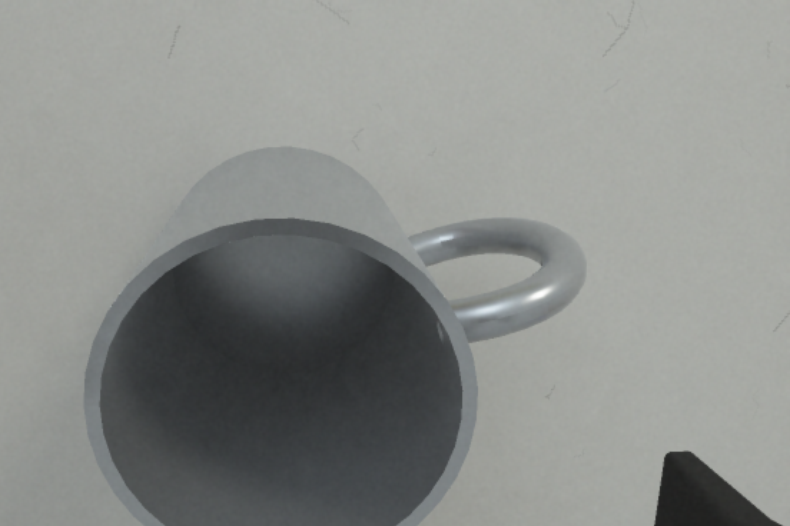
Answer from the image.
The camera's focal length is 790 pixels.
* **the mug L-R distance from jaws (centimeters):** left 0.3
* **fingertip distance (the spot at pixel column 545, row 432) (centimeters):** 17.4
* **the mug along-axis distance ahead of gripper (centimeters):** 13.5
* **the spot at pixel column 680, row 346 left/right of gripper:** right
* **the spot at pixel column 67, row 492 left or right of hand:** left
